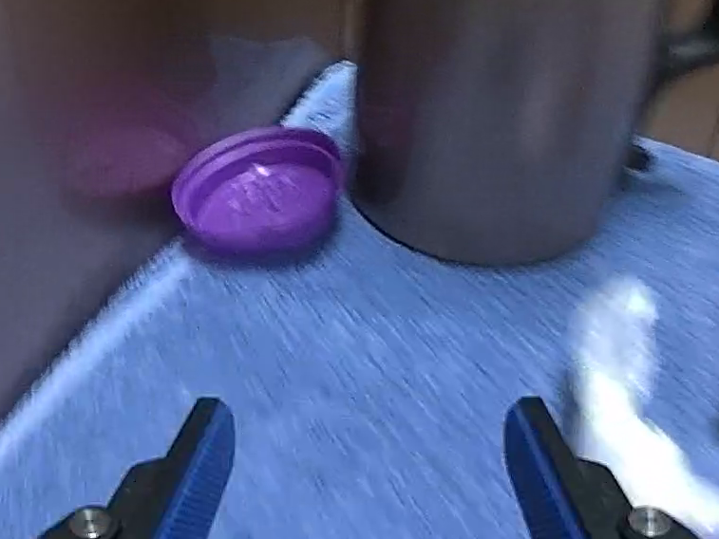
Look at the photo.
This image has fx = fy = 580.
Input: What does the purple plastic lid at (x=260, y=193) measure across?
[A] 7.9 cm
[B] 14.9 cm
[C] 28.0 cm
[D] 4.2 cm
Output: A
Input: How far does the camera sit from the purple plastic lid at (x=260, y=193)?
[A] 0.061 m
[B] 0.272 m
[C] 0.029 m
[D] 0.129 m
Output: B
